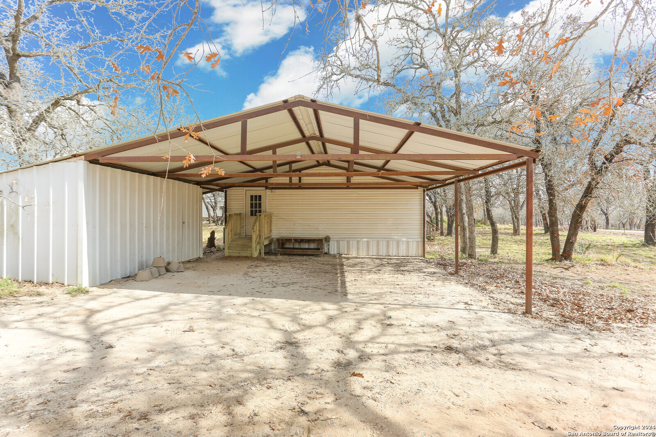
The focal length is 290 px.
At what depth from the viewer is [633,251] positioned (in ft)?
44.2

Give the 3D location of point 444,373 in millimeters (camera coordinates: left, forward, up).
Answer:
(-1206, 3020, -1610)

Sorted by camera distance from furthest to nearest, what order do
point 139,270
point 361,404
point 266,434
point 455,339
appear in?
point 139,270 → point 455,339 → point 361,404 → point 266,434

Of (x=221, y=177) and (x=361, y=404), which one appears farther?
(x=221, y=177)

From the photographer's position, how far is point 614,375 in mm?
2994

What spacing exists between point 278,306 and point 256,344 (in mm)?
1648

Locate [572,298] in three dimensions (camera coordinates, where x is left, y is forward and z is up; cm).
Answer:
(-497, 591, -162)

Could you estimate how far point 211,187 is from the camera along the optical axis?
38.7 ft

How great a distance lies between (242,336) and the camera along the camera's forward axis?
3.91 meters

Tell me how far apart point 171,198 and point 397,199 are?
837 cm

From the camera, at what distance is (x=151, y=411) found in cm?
231

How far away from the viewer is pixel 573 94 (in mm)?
7793

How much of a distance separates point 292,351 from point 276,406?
3.54 feet

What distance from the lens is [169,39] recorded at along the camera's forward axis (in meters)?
2.16

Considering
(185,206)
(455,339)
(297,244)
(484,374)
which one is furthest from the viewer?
(297,244)

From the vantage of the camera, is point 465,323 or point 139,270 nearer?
point 465,323

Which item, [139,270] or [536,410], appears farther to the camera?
[139,270]

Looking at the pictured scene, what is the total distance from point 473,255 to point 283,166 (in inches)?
329

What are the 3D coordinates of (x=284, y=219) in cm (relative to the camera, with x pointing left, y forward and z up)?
(189, 1260, -3)

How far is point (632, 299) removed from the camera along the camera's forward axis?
5.84 meters

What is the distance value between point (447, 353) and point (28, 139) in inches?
424

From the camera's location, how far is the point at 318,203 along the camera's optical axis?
12438 mm

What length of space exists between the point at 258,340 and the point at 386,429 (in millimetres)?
2130
